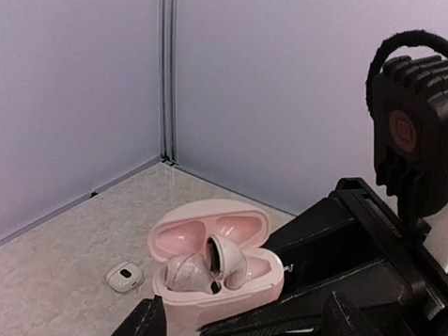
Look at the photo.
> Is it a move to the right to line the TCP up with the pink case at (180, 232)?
No
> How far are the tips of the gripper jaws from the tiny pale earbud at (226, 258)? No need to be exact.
~2 centimetres
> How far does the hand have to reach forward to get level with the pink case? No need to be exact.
~3 centimetres
